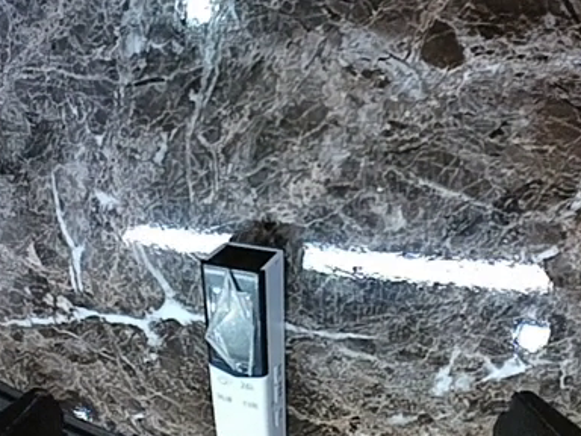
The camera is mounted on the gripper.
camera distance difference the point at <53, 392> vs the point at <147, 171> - 9.4 centimetres
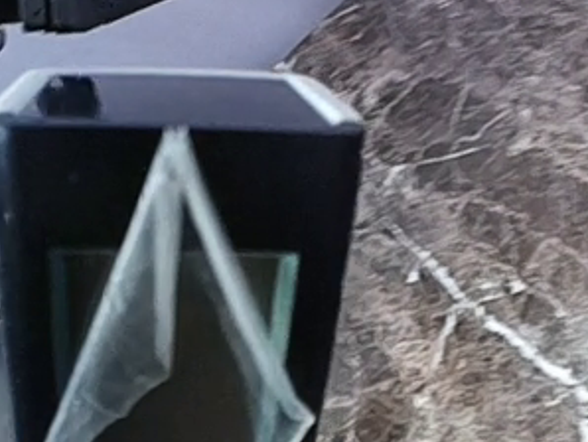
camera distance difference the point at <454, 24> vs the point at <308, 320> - 45.1 centimetres
